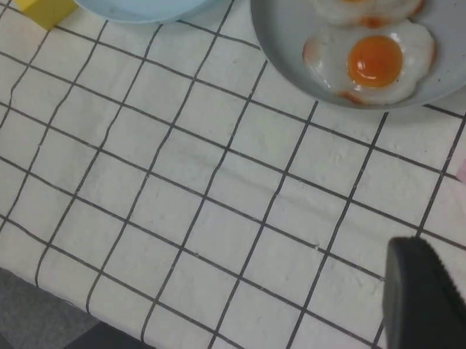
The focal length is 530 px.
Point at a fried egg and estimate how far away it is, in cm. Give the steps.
Position in the image: (368, 63)
Edges: (308, 68), (433, 59)
Size in the image = √((433 − 308)² + (68 − 59)²) = 125 px
True size ≈ 8.5 cm
Distance from the camera = focal length × true size ÷ size in the image = 530 × 8.5 ÷ 125 = 36.0 cm
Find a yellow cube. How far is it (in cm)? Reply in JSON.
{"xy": [46, 4], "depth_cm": 42.6}
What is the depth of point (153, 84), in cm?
41.3
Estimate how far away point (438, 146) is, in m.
0.348
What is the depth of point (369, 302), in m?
0.336
